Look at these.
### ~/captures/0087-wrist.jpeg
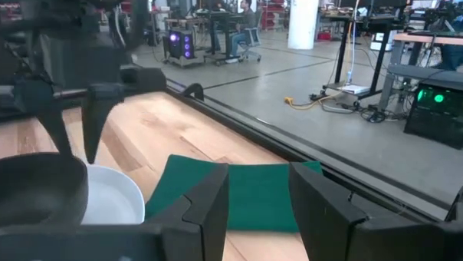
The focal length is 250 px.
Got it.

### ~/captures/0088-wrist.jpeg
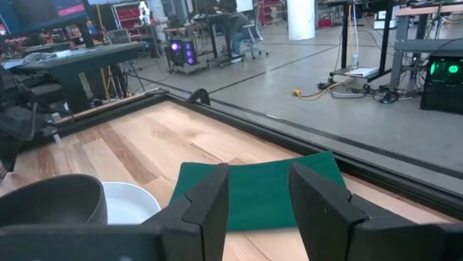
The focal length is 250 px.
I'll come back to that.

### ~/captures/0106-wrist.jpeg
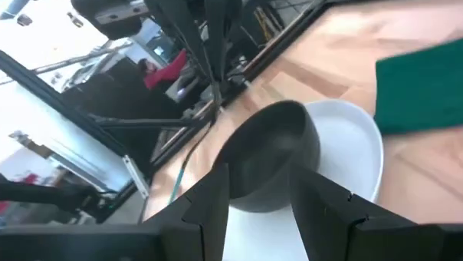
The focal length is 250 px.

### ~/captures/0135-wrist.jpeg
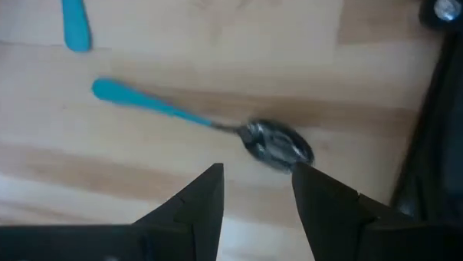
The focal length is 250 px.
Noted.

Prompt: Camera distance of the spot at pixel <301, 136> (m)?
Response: 0.18 m

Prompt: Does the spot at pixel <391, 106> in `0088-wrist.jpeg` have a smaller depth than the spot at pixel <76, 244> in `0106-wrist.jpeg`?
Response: no

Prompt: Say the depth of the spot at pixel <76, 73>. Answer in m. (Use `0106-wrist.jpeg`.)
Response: 3.42 m

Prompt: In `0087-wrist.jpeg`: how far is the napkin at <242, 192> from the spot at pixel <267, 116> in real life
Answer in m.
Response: 2.30 m

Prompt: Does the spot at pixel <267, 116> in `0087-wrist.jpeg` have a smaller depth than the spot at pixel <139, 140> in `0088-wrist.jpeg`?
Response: no

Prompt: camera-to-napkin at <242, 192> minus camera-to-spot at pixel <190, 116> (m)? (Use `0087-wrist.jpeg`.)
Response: -0.25 m

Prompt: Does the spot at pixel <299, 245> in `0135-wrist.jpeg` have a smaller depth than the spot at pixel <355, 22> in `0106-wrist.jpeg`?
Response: yes

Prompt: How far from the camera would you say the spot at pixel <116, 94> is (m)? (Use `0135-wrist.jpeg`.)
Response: 0.20 m

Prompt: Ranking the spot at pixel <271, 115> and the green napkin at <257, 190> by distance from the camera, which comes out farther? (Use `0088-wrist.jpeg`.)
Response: the spot at pixel <271, 115>

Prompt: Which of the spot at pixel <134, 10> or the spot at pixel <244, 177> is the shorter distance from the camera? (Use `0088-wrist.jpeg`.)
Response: the spot at pixel <244, 177>

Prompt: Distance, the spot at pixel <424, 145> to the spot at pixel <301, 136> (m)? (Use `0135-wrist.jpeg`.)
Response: 0.08 m

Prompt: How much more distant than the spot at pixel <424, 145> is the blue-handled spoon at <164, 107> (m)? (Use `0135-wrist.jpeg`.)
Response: 0.04 m

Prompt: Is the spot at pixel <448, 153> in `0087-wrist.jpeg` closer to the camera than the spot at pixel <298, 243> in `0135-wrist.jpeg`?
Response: no

